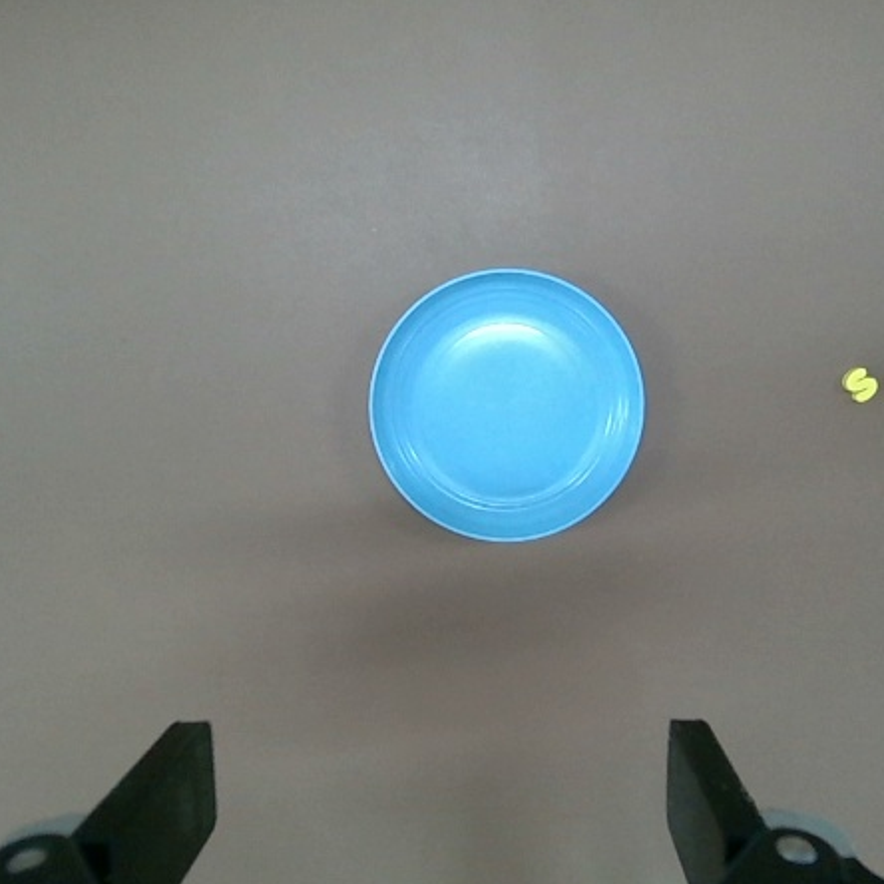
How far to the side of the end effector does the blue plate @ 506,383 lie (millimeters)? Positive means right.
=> 20
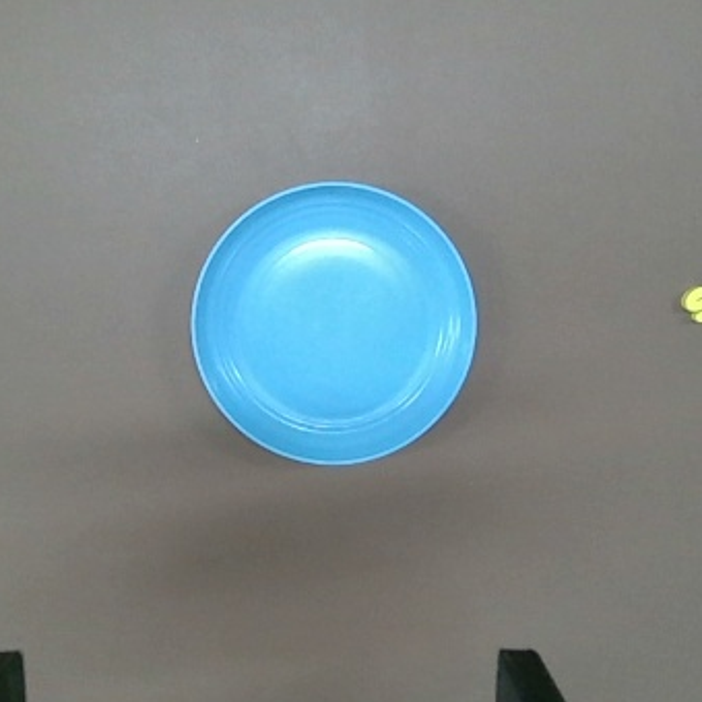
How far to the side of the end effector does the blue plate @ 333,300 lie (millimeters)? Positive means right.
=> 23
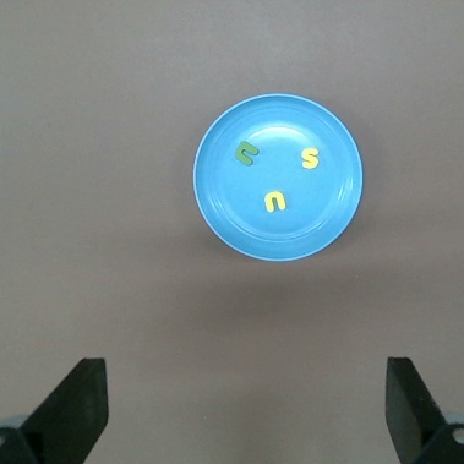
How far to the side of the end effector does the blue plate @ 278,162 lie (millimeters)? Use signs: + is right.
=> 10
